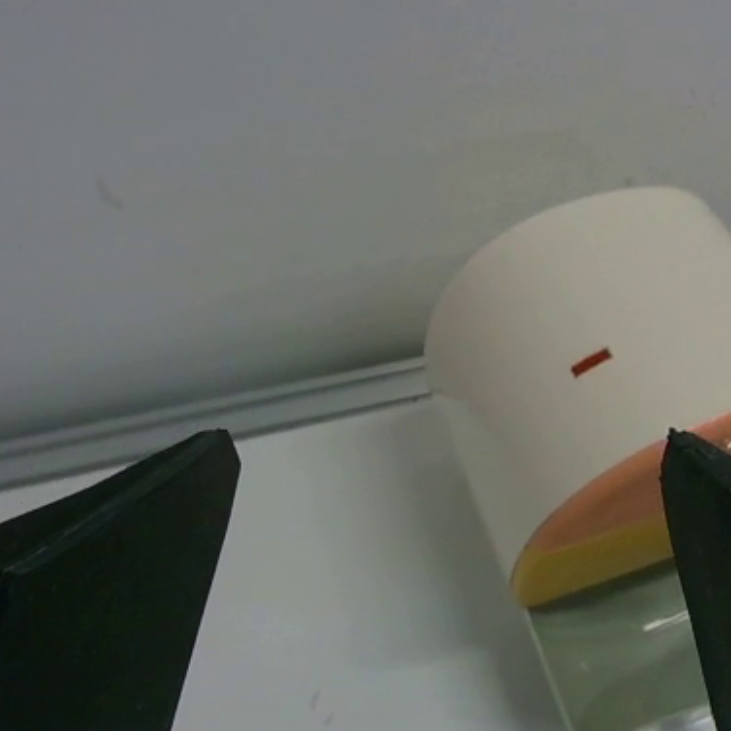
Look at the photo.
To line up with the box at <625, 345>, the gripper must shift right.
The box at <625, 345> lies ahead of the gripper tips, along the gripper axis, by 17.6 cm.
